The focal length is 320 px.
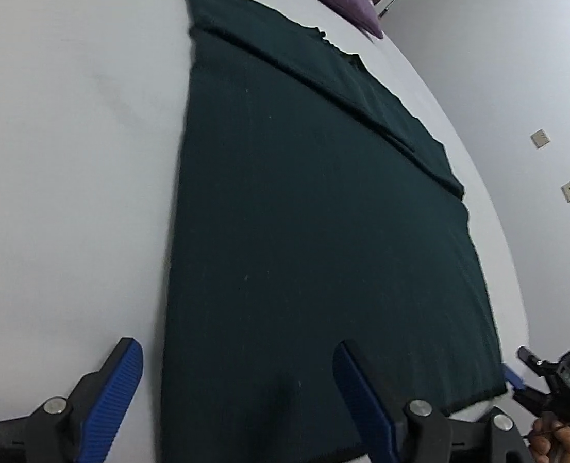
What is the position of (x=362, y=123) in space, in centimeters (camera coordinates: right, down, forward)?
(9.4, -12.7, 35.0)

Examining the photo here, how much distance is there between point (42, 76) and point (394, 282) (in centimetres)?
28.8

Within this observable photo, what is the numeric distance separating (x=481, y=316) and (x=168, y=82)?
436 mm

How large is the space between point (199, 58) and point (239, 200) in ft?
0.458

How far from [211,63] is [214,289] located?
0.606ft

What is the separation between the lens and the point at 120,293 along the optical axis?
0.117 m

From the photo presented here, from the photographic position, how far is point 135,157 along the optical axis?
15.1 centimetres

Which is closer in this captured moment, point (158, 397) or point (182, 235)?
point (158, 397)

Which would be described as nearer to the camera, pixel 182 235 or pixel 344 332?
pixel 182 235

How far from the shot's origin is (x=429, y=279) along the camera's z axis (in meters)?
0.283

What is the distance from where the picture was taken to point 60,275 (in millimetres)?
102

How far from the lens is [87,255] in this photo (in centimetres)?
11.4

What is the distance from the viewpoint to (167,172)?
0.524ft

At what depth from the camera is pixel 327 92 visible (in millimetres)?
319

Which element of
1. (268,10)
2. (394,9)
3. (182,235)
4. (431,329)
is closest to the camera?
(182,235)

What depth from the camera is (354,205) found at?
247mm

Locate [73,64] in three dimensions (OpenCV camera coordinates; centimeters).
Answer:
(-13.1, -11.4, 14.9)

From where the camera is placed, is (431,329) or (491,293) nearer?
(431,329)

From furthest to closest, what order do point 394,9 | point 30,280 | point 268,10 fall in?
point 394,9
point 268,10
point 30,280

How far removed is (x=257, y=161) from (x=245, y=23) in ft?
0.682

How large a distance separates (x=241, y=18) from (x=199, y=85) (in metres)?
0.165

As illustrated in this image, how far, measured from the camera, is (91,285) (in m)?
0.110

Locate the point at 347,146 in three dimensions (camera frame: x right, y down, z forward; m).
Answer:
(0.060, -0.080, 0.288)
